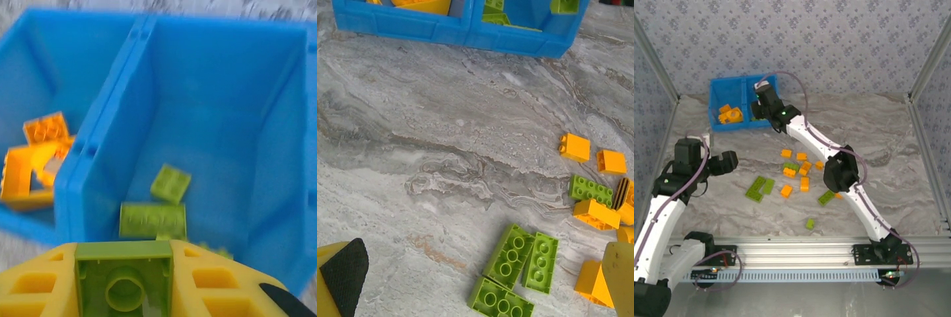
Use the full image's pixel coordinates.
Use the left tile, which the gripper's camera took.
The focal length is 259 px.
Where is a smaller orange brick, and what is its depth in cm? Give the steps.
Location: (46, 127)
Endpoints: (26, 137), (67, 124)
Span in pixels = sqrt((67 - 26)^2 + (137 - 124)^2) = 43 px
Physical span: about 5.0 cm
Distance from the camera = focal length * physical span / span in pixels = 259 * 5.0 / 43 = 30.1 cm
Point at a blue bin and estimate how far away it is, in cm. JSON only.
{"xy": [278, 132], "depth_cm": 22.6}
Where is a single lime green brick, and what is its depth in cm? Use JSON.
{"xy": [124, 274], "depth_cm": 7.6}
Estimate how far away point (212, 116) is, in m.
0.32
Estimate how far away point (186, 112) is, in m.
0.33
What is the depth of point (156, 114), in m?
0.33
